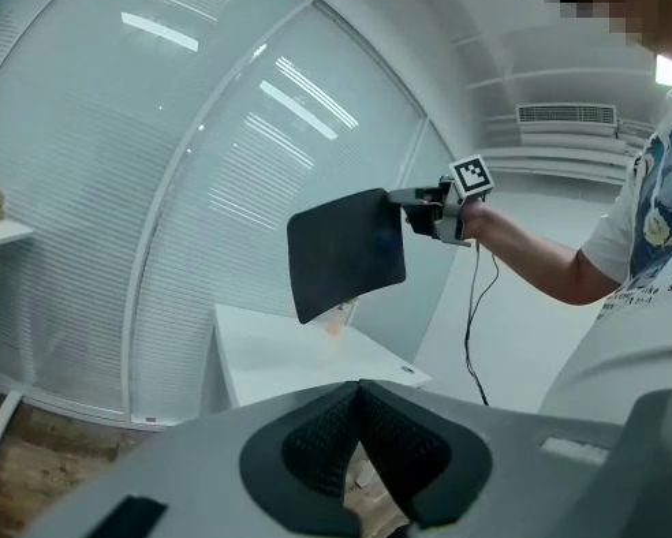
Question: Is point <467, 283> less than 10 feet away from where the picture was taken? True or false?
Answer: True.

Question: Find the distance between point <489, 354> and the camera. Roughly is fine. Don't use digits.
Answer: Five feet.

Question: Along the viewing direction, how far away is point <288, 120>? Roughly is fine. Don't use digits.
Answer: Three feet.

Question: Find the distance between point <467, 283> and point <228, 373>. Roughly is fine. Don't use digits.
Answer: Seven feet.

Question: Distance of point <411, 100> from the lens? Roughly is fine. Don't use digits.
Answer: Four feet.

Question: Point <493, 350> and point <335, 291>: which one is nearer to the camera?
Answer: Point <335, 291>.

